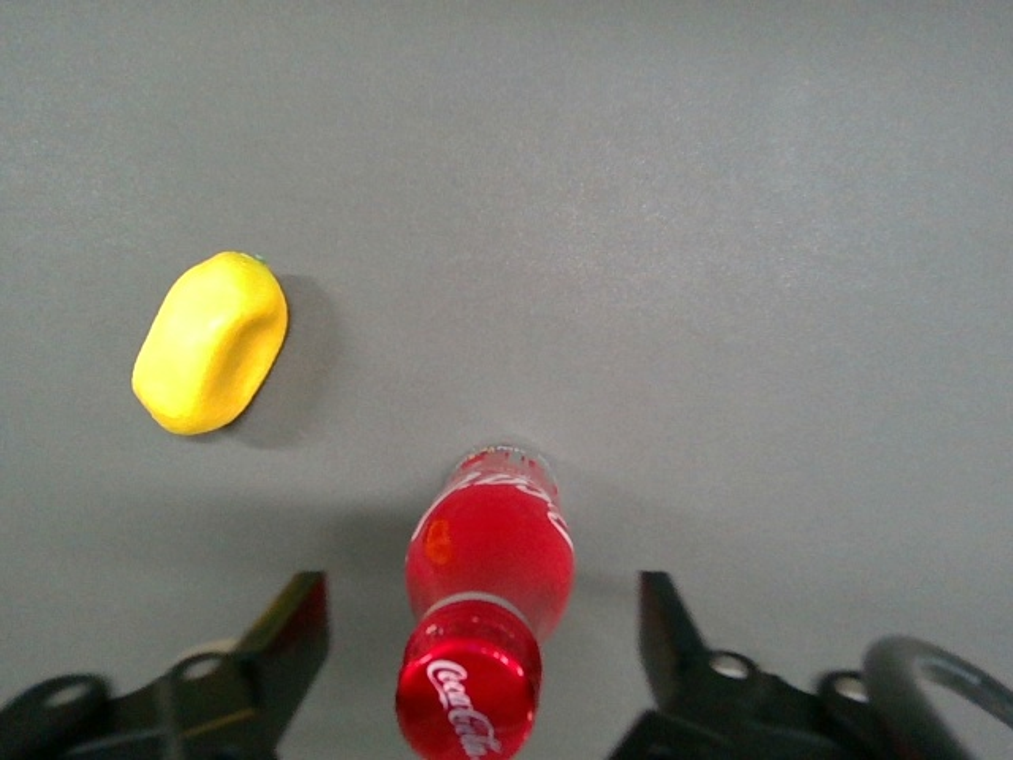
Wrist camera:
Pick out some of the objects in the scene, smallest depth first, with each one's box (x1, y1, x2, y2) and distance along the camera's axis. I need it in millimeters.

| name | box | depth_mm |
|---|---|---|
| red Coca-Cola bottle | [396, 445, 575, 760] | 138 |
| yellow plastic fruit | [131, 252, 288, 435] | 245 |

